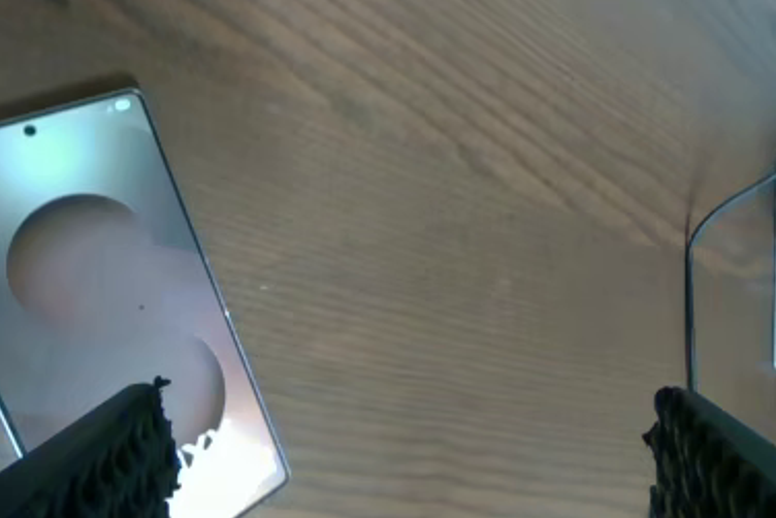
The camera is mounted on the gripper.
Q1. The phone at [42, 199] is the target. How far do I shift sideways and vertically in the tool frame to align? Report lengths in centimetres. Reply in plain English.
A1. The alignment correction needed for the phone at [42, 199] in gripper coordinates is 12.4 centimetres left and 2.5 centimetres down.

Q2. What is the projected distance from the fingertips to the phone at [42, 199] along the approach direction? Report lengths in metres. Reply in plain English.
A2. The approach-axis offset between the TCP and the phone at [42, 199] is 0.120 metres.

